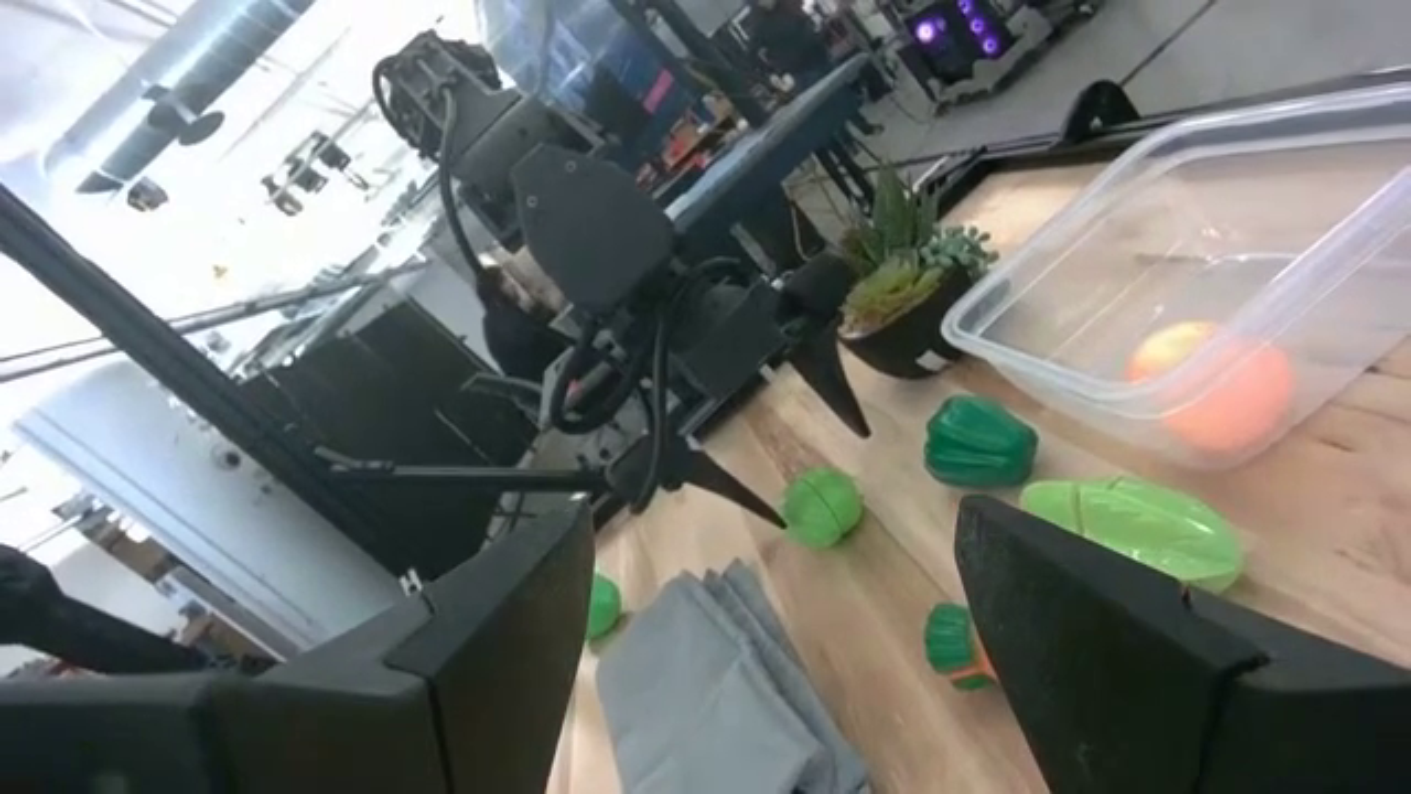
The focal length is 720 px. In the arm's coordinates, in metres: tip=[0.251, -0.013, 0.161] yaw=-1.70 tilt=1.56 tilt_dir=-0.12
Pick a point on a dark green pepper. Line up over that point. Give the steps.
Dark green pepper: at (982, 444)
Where the gripper would land: below the picture
Offset right in the picture ≈ 0.040 m
Offset up in the picture ≈ 0.229 m
Picture right, in the arm's axes = (cos(yaw), sin(yaw)) = (cos(-1.70), sin(-1.70)) = (-0.129, -0.992)
Picture up, in the arm's axes = (-sin(yaw), cos(yaw)) = (0.992, -0.129)
Move = offset right × picture right + offset up × picture up = 0.040 × (-0.129, -0.992) + 0.229 × (0.992, -0.129) = (0.222, -0.069) m
Goal = tip + move = (0.251, -0.013) + (0.222, -0.069) = (0.473, -0.082) m
Length of the move = √(0.222² + (-0.069)²) = 0.232 m
Lined up already (within 0.02 m)? 0.232 ≥ 0.02, so no
